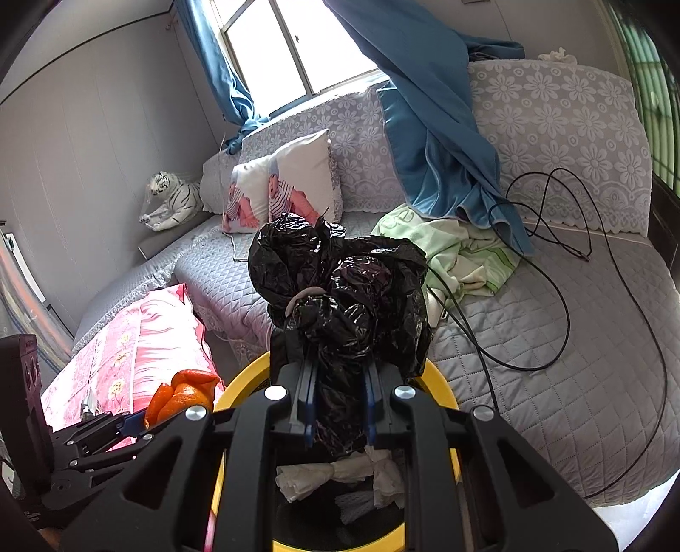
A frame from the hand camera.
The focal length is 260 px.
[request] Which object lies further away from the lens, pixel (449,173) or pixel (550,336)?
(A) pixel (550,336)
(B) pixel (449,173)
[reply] B
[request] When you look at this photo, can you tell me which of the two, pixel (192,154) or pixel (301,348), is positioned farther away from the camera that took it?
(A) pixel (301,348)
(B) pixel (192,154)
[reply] B
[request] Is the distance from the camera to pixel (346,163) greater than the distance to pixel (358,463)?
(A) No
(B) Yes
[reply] B
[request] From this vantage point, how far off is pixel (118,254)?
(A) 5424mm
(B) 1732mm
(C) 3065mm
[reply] B
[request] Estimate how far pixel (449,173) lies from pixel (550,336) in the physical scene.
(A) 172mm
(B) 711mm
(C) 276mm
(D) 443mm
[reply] D
